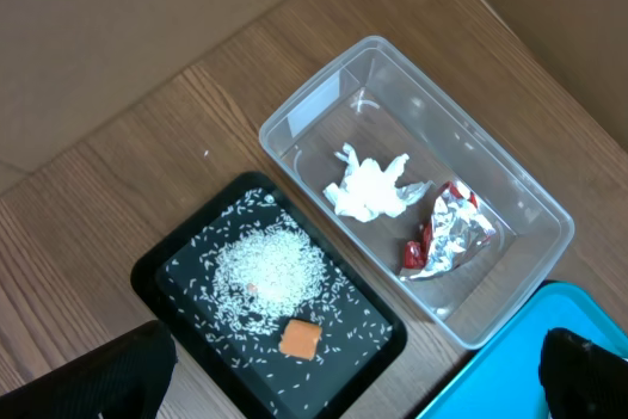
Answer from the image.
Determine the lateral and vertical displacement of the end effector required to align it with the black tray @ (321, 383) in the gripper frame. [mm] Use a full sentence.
The in-plane displacement from the gripper axis to the black tray @ (321, 383) amounts to 42 millimetres left and 309 millimetres down.

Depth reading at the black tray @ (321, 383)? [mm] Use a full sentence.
The camera depth at the black tray @ (321, 383) is 446 millimetres.

